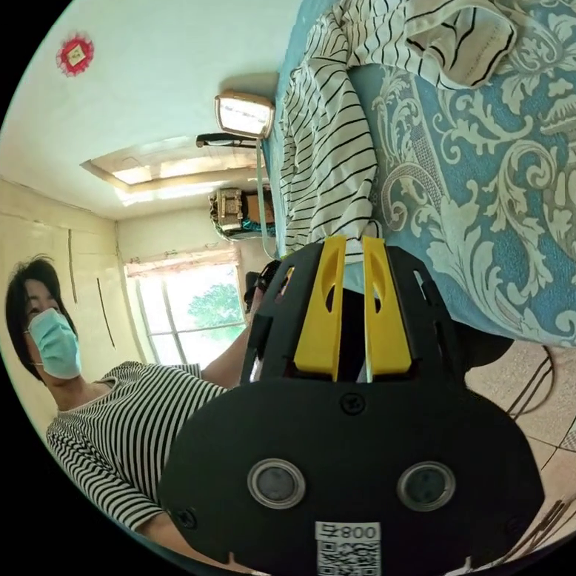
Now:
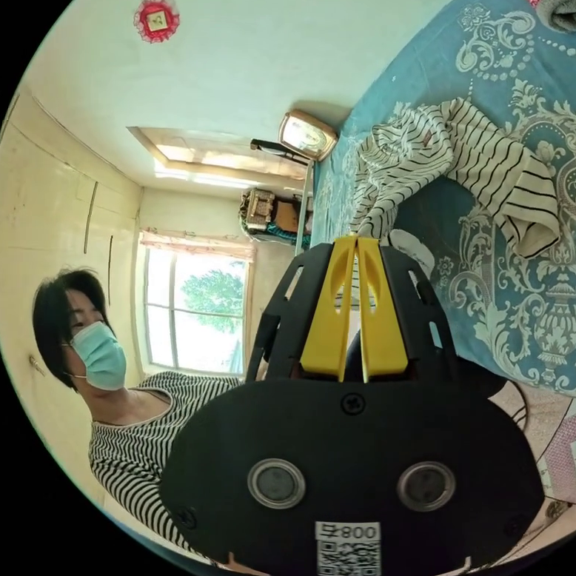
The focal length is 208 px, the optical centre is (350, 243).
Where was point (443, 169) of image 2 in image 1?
[342, 62]
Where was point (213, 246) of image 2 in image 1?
[196, 258]
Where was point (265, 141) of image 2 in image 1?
[209, 134]
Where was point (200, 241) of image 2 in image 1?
[182, 257]
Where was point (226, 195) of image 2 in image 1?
[194, 204]
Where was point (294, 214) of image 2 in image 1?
[265, 204]
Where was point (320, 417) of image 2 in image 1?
on the gripper
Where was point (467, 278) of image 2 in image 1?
[399, 177]
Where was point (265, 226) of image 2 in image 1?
[239, 224]
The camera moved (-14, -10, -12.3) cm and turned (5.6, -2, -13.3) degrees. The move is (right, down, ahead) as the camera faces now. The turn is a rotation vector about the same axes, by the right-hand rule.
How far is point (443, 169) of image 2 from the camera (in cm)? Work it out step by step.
Match in image 1: (342, 62)
Lens distortion: too large to triangulate
Estimated depth ≈ 41.0 cm
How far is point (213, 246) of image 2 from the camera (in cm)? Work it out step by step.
Match in image 1: (196, 258)
Lens distortion: too large to triangulate
Estimated depth ≈ 309.0 cm
